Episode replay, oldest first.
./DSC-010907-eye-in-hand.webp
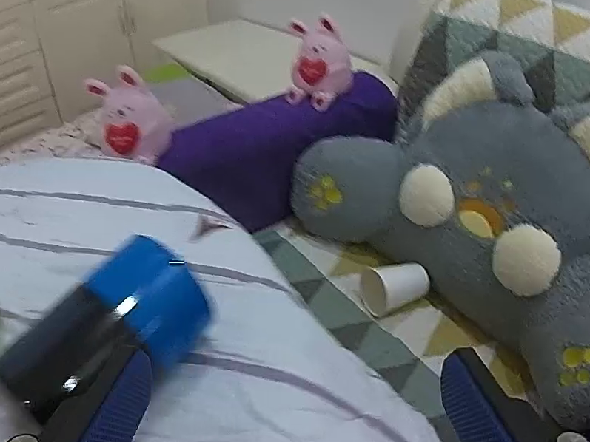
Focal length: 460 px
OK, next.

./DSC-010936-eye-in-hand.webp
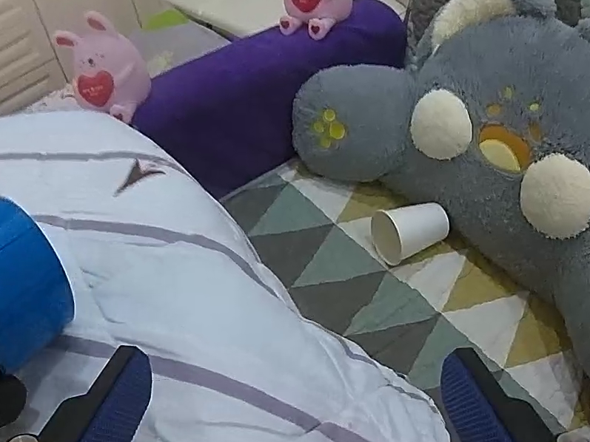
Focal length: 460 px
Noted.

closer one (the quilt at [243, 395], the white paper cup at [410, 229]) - The quilt
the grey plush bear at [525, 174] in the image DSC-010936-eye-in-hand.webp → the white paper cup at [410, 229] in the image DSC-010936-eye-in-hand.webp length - 0.161 m
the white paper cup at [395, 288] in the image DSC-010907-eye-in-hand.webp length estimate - 0.106 m
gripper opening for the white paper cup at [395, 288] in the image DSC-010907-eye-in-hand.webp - 0.070 m
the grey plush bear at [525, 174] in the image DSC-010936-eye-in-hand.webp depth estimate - 0.461 m
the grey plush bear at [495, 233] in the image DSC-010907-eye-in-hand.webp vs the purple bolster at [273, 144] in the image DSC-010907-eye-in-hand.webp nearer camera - The grey plush bear
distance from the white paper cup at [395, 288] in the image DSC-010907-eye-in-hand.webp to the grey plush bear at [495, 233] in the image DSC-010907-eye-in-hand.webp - 0.164 m
